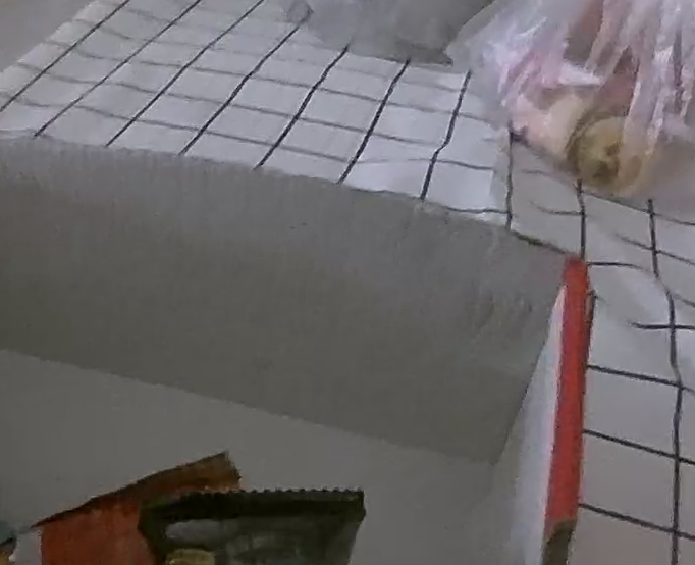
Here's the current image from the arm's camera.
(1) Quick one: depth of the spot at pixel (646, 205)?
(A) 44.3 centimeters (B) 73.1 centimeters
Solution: (A) 44.3 centimeters
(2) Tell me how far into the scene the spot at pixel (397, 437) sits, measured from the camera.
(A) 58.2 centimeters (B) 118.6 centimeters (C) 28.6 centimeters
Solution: (C) 28.6 centimeters
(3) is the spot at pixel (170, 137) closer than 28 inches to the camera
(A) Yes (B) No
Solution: (A) Yes
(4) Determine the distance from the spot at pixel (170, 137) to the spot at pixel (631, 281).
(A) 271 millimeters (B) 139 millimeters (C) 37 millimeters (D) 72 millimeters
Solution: (A) 271 millimeters
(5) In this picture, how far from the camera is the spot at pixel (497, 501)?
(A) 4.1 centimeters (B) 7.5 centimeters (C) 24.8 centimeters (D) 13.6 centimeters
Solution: (C) 24.8 centimeters
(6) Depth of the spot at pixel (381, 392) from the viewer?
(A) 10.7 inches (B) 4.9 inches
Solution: (A) 10.7 inches
